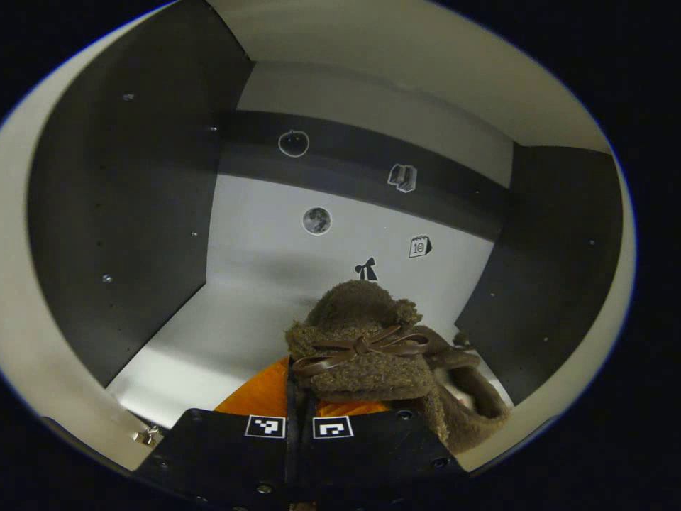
pixel (489, 314) depth estimate (millimetres) ... 317
distance camera to pixel (179, 255) (millimetres) ... 226
distance pixel (276, 276) to pixel (154, 157) (millimetres) ... 267
more remote of pixel (486, 274) and pixel (154, 157) ... pixel (486, 274)
straight-line distance pixel (486, 274) to pixel (179, 255) (millimetres) ... 482
camera depth of pixel (250, 269) (millimetres) ... 343
